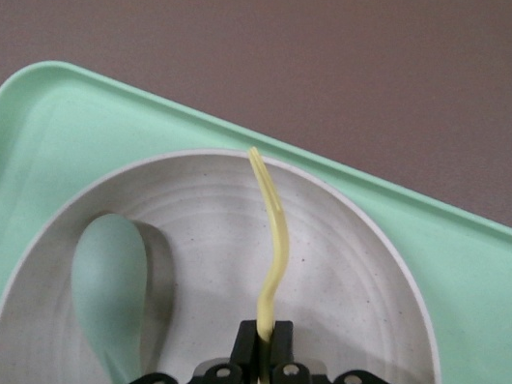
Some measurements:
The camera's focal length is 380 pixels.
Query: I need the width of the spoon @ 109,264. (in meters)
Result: 0.030 m
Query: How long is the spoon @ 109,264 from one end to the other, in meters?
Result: 0.073 m
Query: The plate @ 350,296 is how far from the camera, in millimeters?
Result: 178 mm
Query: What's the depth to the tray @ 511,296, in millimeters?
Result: 173 mm
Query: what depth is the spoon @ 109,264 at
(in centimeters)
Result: 16.3 cm
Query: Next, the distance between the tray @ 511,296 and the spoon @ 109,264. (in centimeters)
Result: 18.3 cm
